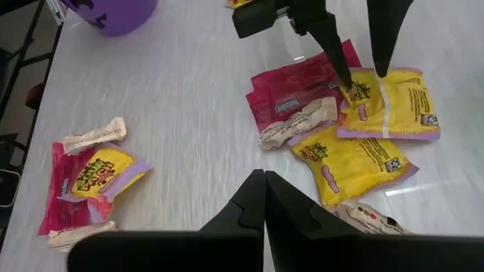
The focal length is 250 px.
Would cropping away the left half of the photo leave the yellow candy packet at (x=355, y=165) in it?
Yes
One statement says the yellow candy packet at (x=355, y=165) is right of the image centre; another says it is left. Which should be accepted, the second or the first?
The first
